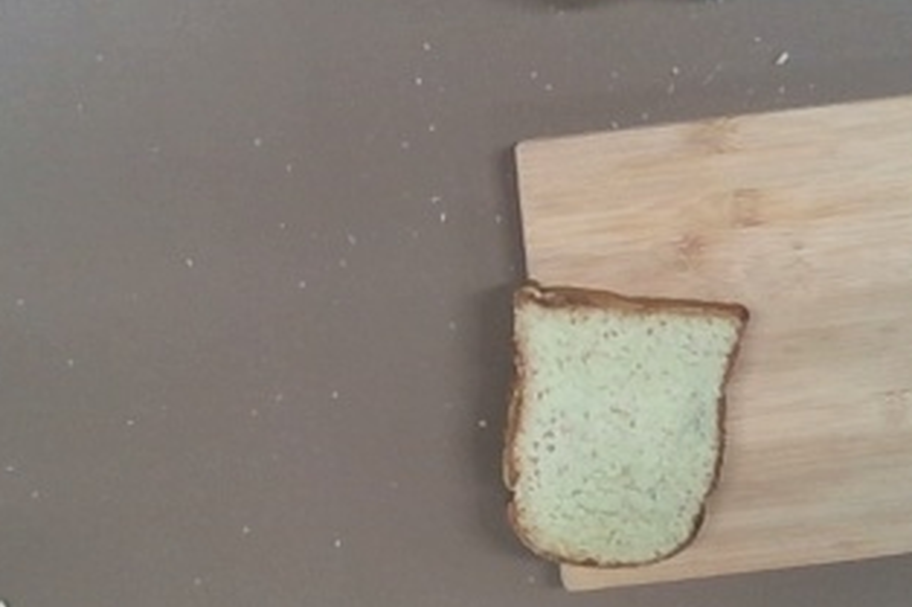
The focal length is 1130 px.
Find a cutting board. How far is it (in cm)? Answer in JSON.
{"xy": [808, 219], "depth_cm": 55.7}
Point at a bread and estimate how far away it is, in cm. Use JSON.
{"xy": [614, 440], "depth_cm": 56.2}
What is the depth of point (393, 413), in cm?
59.3
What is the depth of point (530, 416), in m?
0.560
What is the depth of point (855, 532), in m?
0.591
